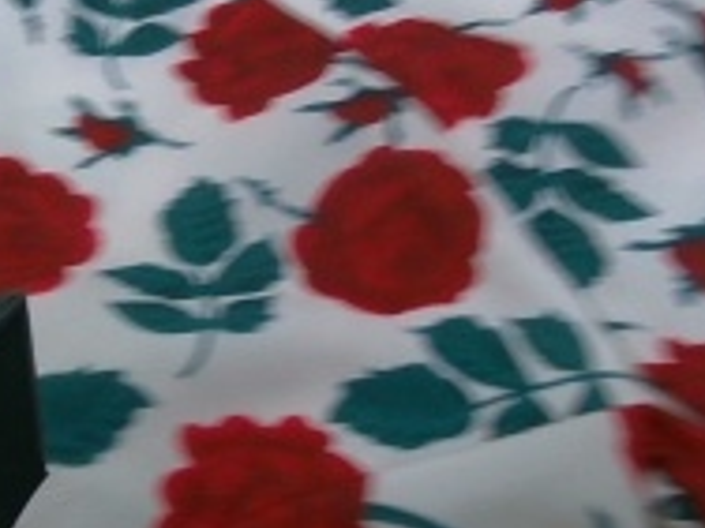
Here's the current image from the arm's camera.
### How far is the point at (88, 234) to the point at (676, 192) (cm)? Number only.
10.7

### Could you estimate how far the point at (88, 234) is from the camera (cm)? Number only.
14.2

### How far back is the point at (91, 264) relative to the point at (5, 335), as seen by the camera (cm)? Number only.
5.6

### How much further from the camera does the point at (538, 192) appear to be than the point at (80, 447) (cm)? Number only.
2.9

